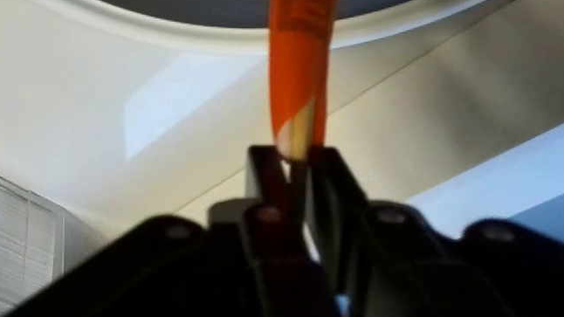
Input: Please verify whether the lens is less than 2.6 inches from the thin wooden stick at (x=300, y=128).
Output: No.
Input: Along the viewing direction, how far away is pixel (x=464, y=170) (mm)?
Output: 465 millimetres.
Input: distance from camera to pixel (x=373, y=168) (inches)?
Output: 20.1 inches.
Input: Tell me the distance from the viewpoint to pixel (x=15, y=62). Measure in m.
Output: 0.432 metres.
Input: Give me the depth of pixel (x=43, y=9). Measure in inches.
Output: 15.6 inches.
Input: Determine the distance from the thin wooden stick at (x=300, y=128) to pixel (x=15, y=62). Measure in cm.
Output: 34.2 centimetres.
